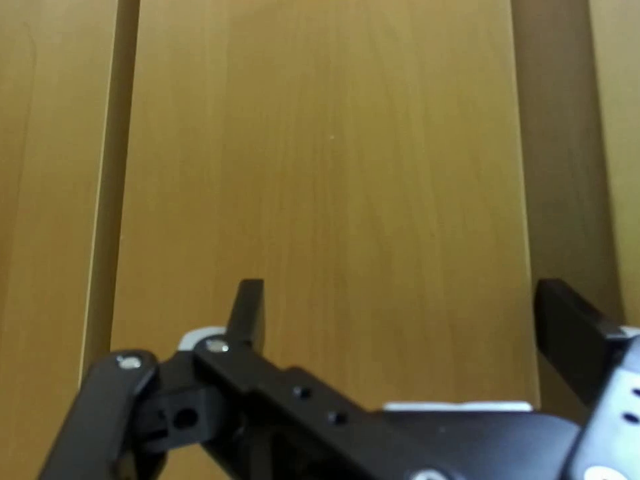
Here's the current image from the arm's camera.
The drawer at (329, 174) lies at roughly 20 centimeters from the camera.
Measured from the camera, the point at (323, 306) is 19 centimeters away.
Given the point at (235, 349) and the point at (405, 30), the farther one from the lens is the point at (405, 30).
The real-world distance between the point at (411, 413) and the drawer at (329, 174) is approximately 12 centimeters.
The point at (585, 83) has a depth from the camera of 16 centimeters.
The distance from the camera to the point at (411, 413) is 10 centimeters.
